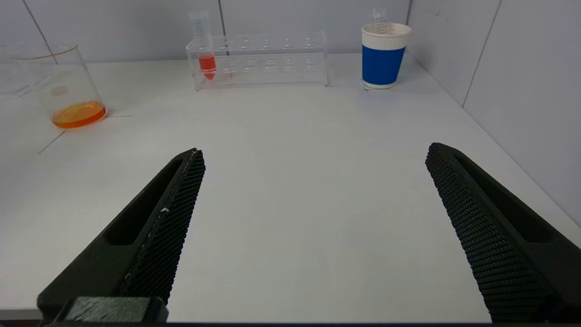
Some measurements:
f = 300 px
(1) Who's farther from the camera here, point x=224, y=136 or point x=121, y=85?
Solution: Point x=121, y=85.
(2) What's the depth to the red-filled tube at x=206, y=60? Use millimeters.
Solution: 511 millimetres.
(3) In terms of distance from the camera, by what margin does point x=493, y=81 exceed point x=146, y=203? Use millimeters.
Solution: 283 millimetres.
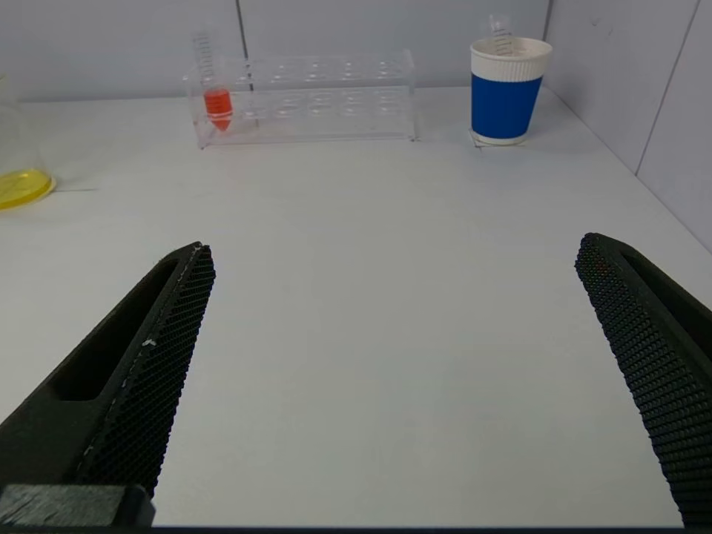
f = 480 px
(4) Who's farther from the camera here, point x=257, y=274 or point x=77, y=150?
Solution: Point x=77, y=150.
(5) What's the depth to the tabletop at x=354, y=297? Use millimeters.
Solution: 326 millimetres.
(6) In terms of distance from the camera, by what margin does point x=262, y=179 exceed point x=693, y=445? Use millimeters.
Solution: 386 millimetres.
